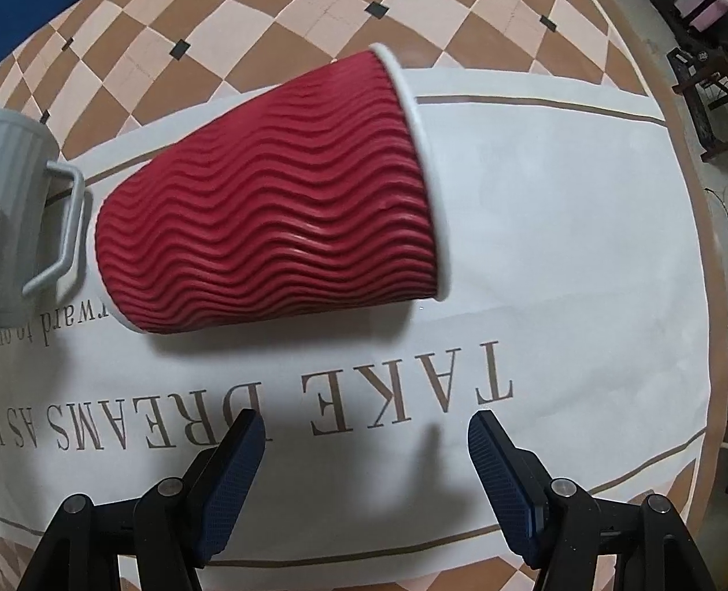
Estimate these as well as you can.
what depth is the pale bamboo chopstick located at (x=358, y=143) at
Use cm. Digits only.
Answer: not visible
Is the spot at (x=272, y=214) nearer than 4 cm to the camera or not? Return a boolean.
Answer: false
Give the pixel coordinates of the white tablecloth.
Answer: (x=571, y=255)
